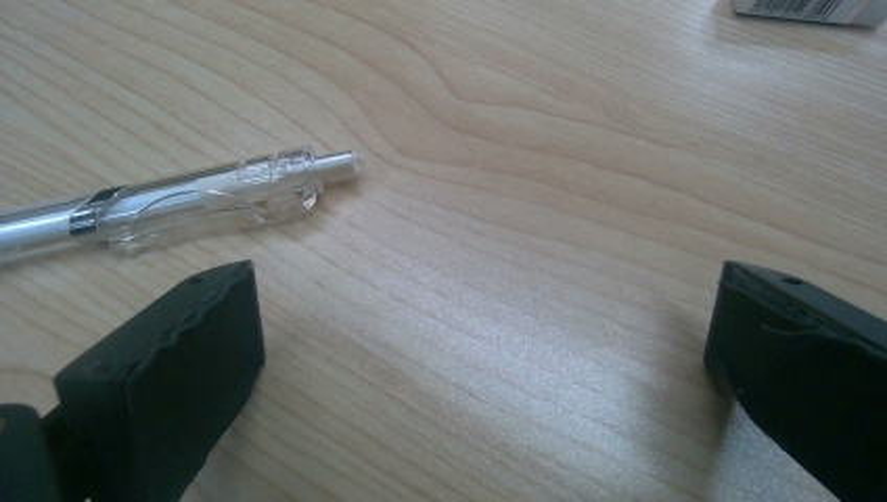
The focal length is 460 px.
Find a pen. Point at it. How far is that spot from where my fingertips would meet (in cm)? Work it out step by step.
Where the fingertips would meet: pixel (478, 277), depth ~ 11.2 cm
Pen: pixel (245, 193), depth ~ 10.5 cm
Ahead = object depth - fingertip depth = 10.5 - 11.2 = -0.7 cm
Right of the fingertips ~ -5.4 cm
Down from the fingertips ~ -2.0 cm
Distance = sqrt(ahead**2 + right**2 + down**2) = sqrt((-0.7)**2 + (-5.4)**2 + (-2.0)**2) = 5.8 cm
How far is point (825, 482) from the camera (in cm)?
6.4
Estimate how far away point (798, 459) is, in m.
0.068
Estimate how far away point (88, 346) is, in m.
0.097
